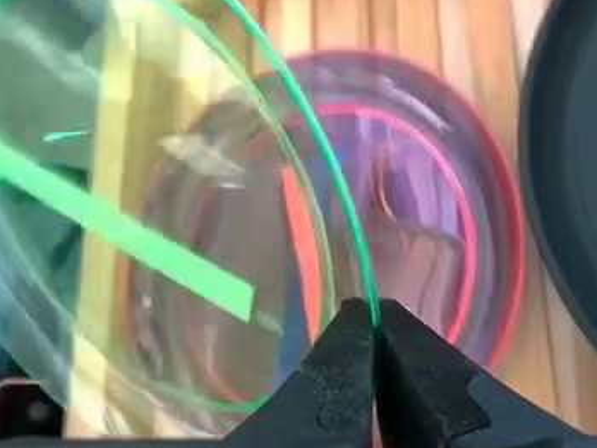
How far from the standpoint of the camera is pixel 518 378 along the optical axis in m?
0.16

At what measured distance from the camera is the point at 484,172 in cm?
17.9

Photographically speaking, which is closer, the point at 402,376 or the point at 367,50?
the point at 402,376

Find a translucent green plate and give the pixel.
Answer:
[105,206]

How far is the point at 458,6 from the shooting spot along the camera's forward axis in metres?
0.21

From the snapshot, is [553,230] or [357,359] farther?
[553,230]

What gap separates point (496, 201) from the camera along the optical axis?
0.573 ft

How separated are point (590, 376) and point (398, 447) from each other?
103 millimetres

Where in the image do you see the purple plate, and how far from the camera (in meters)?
(440, 170), 0.188 meters

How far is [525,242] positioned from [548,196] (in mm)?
22

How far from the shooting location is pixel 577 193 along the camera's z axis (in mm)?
154

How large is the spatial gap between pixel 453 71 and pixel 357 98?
0.04 metres

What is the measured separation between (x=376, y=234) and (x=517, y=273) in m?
0.05

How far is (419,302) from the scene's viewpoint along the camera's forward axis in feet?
0.59

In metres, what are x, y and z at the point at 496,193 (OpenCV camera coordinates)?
(0.064, -0.010, 0.175)

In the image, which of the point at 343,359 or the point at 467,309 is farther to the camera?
the point at 467,309

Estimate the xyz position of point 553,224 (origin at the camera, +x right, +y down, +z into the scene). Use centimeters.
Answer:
(7.1, 0.0, 15.0)

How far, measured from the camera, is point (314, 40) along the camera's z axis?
236mm

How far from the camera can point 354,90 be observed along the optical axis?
0.21m
